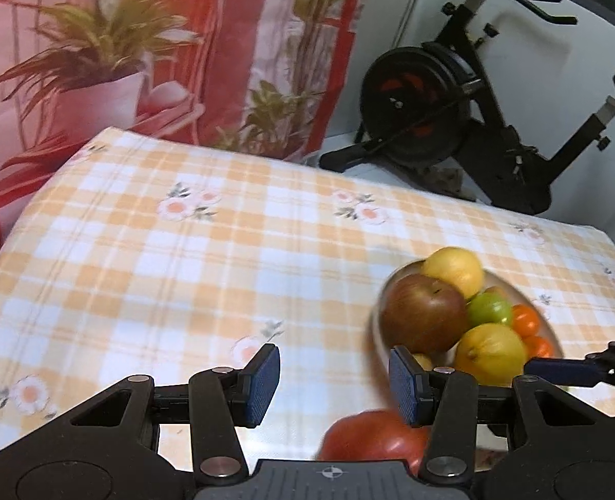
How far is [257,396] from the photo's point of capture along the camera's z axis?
10.9 cm

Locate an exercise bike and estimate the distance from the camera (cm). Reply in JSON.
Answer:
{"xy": [469, 119], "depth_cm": 122.8}

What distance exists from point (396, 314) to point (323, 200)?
0.198 metres

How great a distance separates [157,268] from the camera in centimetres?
30.9

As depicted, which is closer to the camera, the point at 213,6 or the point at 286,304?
the point at 286,304

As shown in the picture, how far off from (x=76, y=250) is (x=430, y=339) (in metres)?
0.305

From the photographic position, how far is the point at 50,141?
16.40 inches

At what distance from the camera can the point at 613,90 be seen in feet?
3.208

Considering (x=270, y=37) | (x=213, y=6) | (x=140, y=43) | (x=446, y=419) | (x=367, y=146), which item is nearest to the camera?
(x=446, y=419)

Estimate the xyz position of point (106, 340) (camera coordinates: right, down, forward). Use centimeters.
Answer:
(-14.7, 6.4, 24.7)

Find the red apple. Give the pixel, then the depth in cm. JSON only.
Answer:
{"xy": [373, 438], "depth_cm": 18.4}

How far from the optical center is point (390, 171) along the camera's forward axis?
154.3 centimetres

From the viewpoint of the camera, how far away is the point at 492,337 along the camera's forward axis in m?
0.247

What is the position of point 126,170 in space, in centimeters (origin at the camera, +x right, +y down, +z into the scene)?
(-20.8, -9.2, 39.9)

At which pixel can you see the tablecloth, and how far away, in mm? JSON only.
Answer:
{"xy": [161, 274], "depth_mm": 305}

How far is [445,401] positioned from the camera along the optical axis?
86 millimetres

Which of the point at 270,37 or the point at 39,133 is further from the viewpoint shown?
the point at 270,37

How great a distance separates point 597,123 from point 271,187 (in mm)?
1079

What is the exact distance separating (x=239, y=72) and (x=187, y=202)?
0.410m

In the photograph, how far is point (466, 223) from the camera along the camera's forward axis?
0.475m
